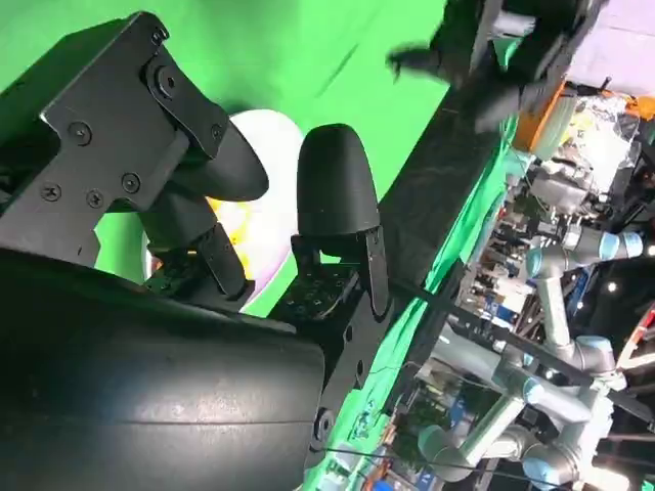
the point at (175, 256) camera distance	13.8 cm
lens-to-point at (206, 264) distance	13.6 cm
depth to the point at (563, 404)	97.6 cm
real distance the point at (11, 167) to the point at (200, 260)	7.0 cm
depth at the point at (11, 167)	7.1 cm
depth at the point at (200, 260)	13.6 cm
